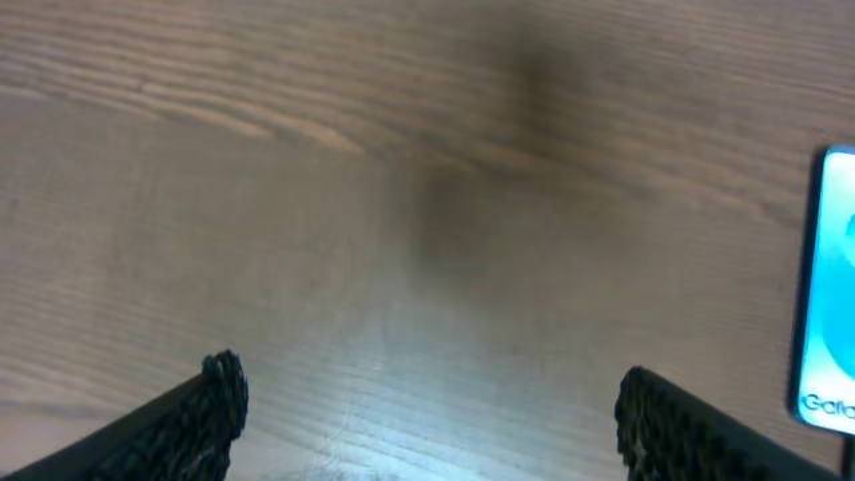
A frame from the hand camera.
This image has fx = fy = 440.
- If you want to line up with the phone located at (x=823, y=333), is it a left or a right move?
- right
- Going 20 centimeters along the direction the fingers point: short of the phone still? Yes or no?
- no
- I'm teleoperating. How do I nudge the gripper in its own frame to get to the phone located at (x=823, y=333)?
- 21.4 centimeters to the right, 7.6 centimeters down, 11.8 centimeters forward
